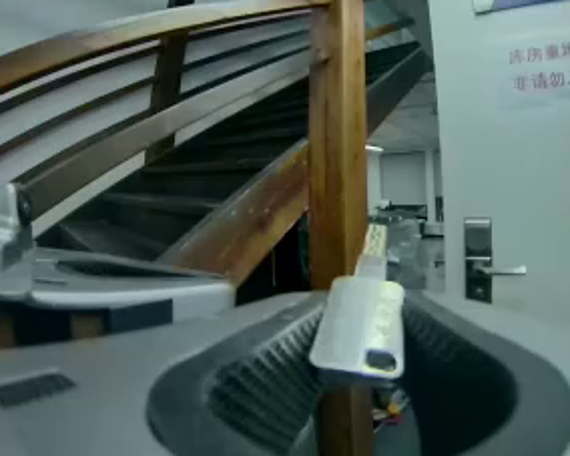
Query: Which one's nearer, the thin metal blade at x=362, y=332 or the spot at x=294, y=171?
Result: the thin metal blade at x=362, y=332
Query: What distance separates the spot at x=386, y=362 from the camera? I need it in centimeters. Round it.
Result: 9cm
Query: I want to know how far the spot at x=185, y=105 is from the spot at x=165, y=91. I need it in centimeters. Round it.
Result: 151cm
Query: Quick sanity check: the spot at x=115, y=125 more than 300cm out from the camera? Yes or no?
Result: no
